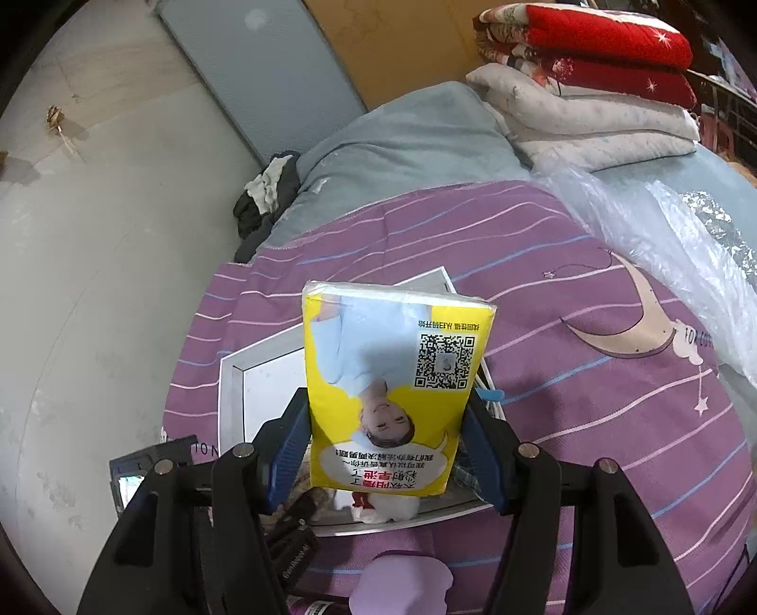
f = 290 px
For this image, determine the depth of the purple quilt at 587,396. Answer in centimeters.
16.9
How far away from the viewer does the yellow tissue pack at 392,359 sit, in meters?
0.097
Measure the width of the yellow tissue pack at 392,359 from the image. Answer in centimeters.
5.9
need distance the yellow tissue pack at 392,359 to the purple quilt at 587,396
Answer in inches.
6.6
